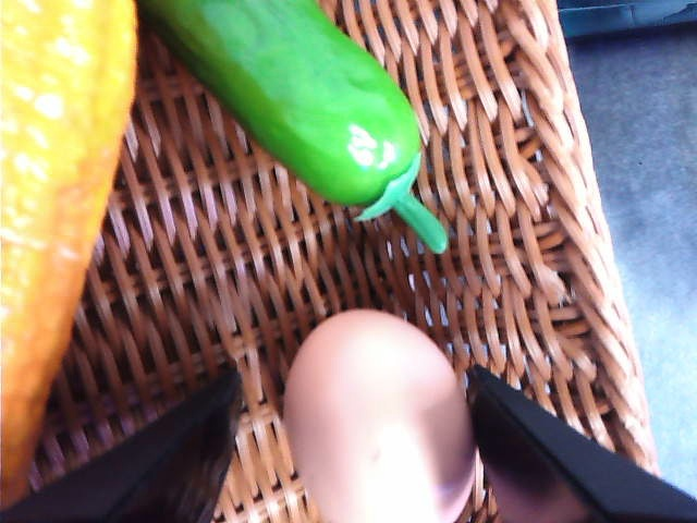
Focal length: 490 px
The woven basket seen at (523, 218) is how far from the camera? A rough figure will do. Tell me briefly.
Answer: The woven basket seen at (523, 218) sits 119mm from the camera.
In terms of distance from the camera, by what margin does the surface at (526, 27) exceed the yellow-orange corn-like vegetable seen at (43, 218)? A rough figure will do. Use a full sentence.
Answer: Relative to the camera, the surface at (526, 27) is deeper than the yellow-orange corn-like vegetable seen at (43, 218) by 29mm.
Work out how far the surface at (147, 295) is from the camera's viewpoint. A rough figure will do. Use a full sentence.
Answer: The photo places the surface at (147, 295) at a depth of 123mm.
